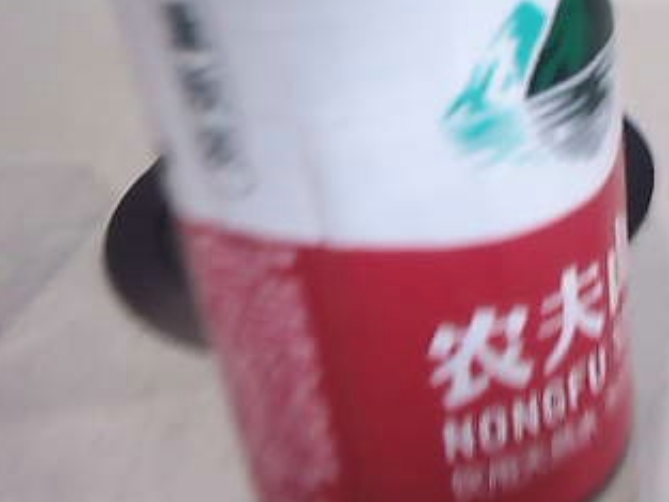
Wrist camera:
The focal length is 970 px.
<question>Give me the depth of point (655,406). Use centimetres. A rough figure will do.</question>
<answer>21</answer>
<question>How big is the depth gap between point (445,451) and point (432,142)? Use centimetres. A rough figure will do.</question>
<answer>2</answer>
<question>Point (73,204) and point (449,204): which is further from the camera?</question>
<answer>point (73,204)</answer>
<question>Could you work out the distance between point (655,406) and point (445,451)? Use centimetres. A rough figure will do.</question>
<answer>10</answer>
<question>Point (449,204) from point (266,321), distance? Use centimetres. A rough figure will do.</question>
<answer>3</answer>
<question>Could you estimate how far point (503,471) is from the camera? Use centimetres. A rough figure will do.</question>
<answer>13</answer>
